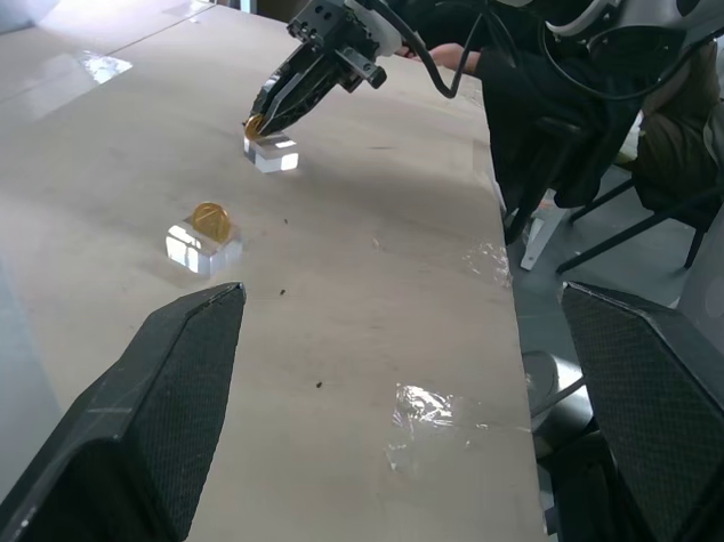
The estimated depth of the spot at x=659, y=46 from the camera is 12.2 inches.
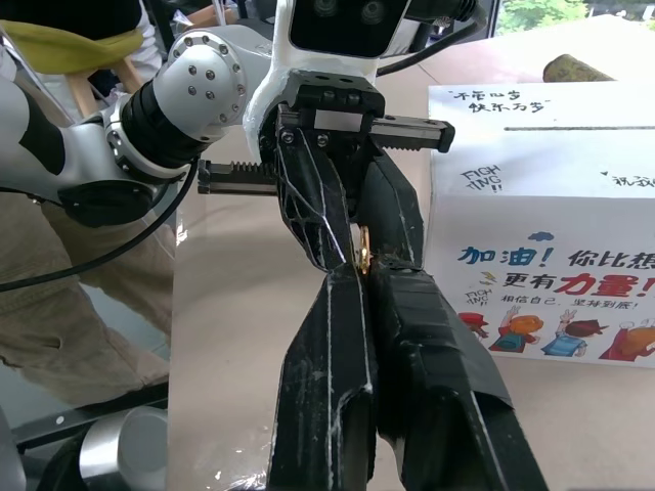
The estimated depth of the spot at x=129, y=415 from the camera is 15.4 inches.
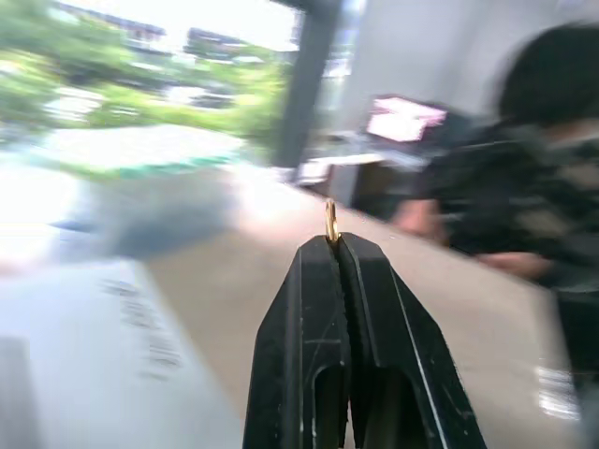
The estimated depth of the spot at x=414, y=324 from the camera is 2.5 inches.
